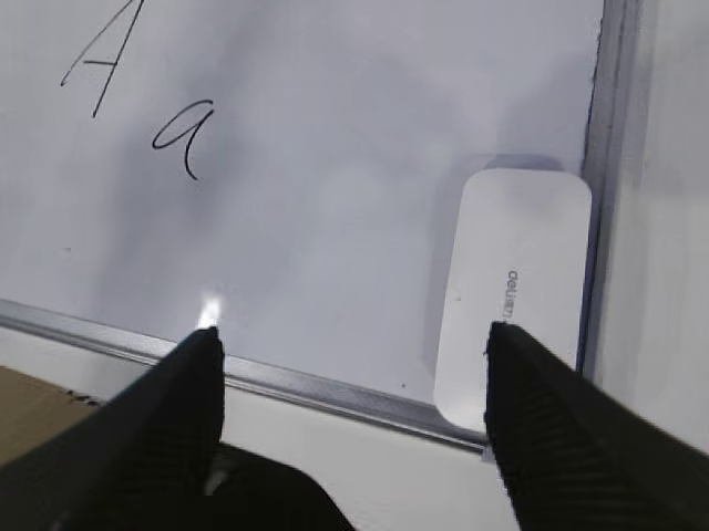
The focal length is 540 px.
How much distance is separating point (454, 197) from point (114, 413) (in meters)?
0.250

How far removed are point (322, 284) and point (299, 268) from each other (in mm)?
19

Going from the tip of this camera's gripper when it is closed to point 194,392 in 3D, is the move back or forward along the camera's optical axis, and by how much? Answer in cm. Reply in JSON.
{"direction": "back", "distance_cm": 2.1}

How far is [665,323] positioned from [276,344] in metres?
0.207

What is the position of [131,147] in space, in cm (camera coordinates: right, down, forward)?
(-16.2, -7.0, 39.2)

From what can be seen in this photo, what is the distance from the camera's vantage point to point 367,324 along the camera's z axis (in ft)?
1.008

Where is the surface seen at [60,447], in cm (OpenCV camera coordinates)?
(-4.0, 2.7, 7.4)

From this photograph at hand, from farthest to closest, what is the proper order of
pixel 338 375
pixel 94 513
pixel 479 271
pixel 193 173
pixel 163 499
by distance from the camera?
pixel 193 173, pixel 338 375, pixel 479 271, pixel 163 499, pixel 94 513

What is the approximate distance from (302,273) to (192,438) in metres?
0.227

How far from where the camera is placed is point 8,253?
0.408m

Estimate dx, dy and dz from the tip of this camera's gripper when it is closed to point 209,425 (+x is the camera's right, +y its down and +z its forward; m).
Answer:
(-0.029, 0.011, -0.010)

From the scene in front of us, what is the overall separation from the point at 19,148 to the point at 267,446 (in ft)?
1.011

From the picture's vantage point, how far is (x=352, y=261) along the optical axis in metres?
0.319

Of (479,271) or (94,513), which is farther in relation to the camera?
(479,271)

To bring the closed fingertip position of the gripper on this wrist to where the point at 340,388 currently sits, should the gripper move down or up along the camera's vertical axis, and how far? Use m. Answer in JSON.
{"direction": "down", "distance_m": 0.054}

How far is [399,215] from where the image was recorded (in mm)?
317

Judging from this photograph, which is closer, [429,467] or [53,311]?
[429,467]

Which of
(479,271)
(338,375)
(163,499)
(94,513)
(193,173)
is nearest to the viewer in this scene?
(94,513)

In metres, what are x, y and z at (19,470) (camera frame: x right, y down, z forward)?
(-0.042, 0.028, 0.069)

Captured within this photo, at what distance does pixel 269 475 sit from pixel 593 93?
27.9 cm

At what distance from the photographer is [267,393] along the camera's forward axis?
313mm

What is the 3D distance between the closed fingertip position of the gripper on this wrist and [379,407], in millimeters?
181

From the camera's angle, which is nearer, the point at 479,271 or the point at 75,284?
the point at 479,271

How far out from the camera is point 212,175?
364 mm

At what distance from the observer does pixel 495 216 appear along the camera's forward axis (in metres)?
0.270

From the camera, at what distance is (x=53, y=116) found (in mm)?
425

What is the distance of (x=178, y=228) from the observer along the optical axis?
1.186 feet
